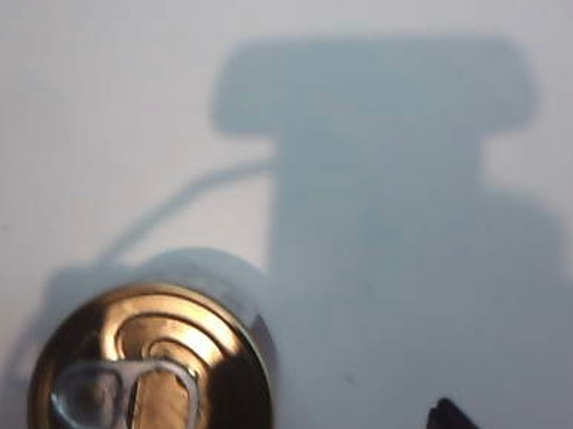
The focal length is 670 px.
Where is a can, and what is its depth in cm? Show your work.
Position in the image: (152, 386)
Edge pixels: (29, 392), (272, 398)
Apparent size = √((272 - 29)² + (398 - 392)²) = 243 px
True size ≈ 5.4 cm
Depth = focal length · true size / apparent size = 670 · 5.4 / 243 = 14.9 cm
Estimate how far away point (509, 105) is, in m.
0.178
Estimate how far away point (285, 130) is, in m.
0.185
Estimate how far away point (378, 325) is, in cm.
17.8
